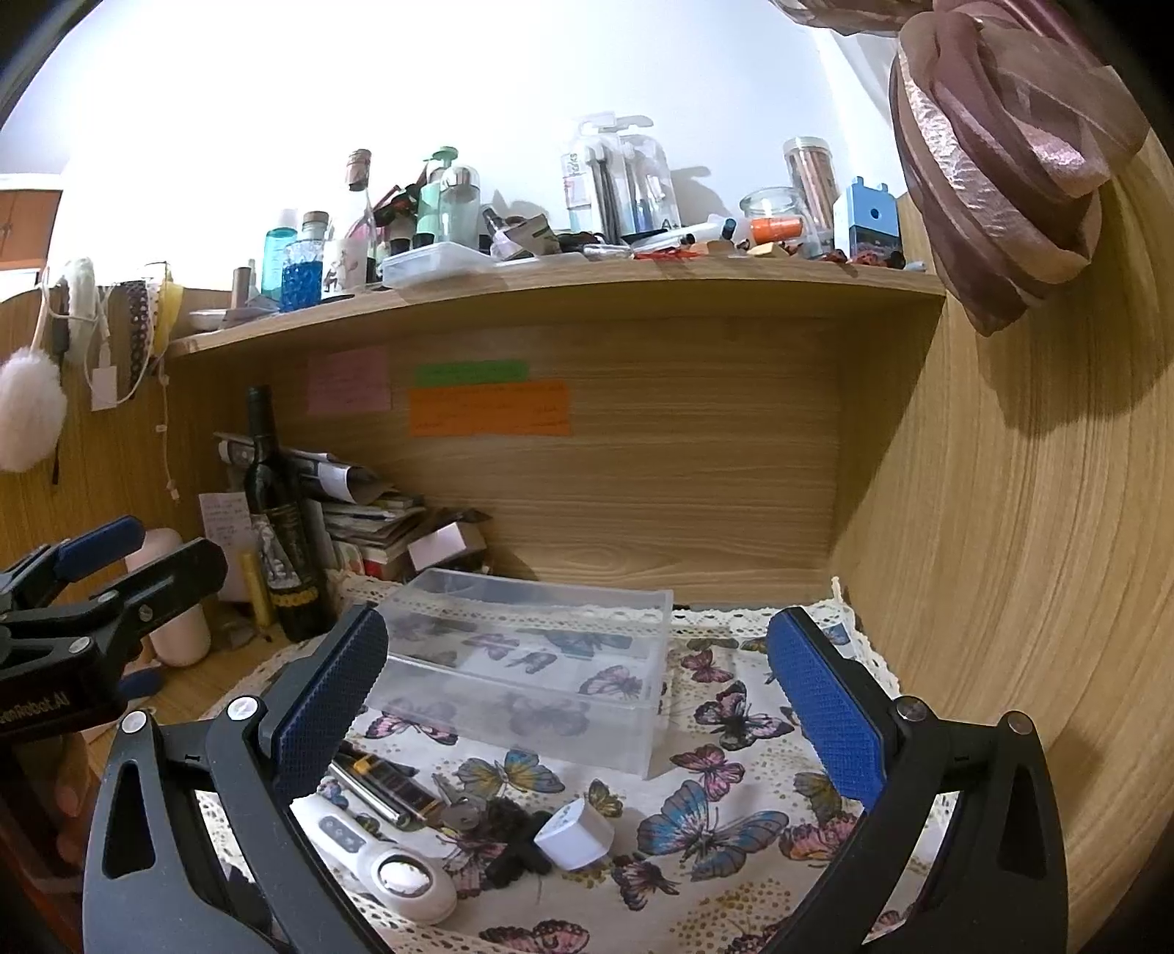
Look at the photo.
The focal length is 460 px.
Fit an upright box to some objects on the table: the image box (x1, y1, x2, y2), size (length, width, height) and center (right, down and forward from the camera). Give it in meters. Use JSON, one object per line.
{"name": "small white box", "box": [534, 798, 615, 871], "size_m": [0.037, 0.033, 0.043], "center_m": [-0.004, 0.209, 0.199]}

